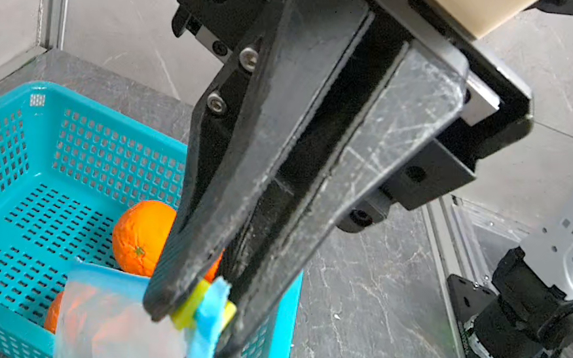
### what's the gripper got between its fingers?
a small yellow piece on something light blue

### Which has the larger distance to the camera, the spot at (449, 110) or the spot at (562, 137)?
spot at (562, 137)

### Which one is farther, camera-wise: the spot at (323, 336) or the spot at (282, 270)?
spot at (323, 336)

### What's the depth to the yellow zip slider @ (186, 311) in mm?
86

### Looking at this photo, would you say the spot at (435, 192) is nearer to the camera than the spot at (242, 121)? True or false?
False.

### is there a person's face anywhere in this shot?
no, there isn't

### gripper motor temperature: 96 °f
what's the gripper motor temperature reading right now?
it's reading 96 °f.

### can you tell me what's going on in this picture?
a scuffed dark gripper is reaching over a teal plastic basket with oranges and a cloudy bag with a blue edge, all on a grey marbled surface.

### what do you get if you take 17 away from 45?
28

